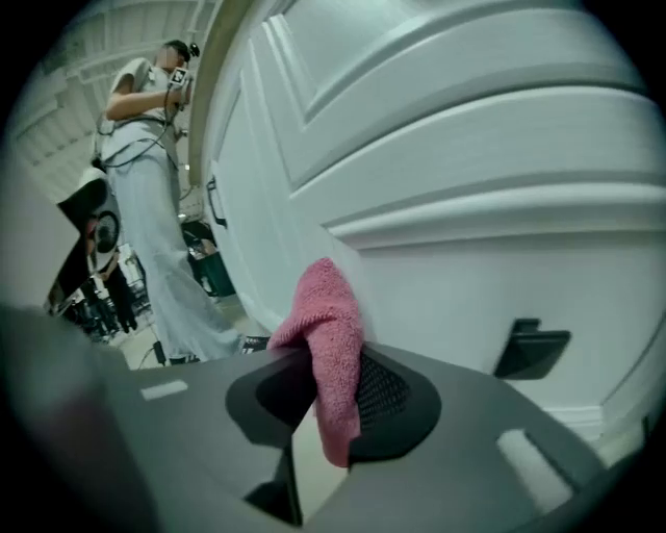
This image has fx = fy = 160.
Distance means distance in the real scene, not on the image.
How far is pixel (225, 212) away from pixel (246, 202)?
Answer:
The vector from pixel (225, 212) to pixel (246, 202) has a length of 16.1 centimeters.
what depth is pixel (225, 212) at
Answer:
The estimated depth of pixel (225, 212) from the camera is 29.3 centimeters.
Who's farther from the camera here, pixel (235, 192) or pixel (383, 237)?
Answer:
Looking at pixel (235, 192) and pixel (383, 237), the one further back is pixel (235, 192).
How far from the camera would you say pixel (246, 202) is?
Answer:
Along the camera's viewing axis, pixel (246, 202) is 18.9 centimeters out.
Okay, pixel (354, 262) versus pixel (284, 250): which one's closer to the camera?
Answer:
Between pixel (354, 262) and pixel (284, 250), the one more in the foreground is pixel (354, 262).
how far away is pixel (317, 377) from the camera in this shot
Answer:
The camera is separated from pixel (317, 377) by 8.1 centimeters.
How far would I have to move to get from pixel (383, 237) to pixel (235, 192) in a straight line?
Answer:
Taking depth into account, pixel (383, 237) and pixel (235, 192) are 24.1 centimeters apart.
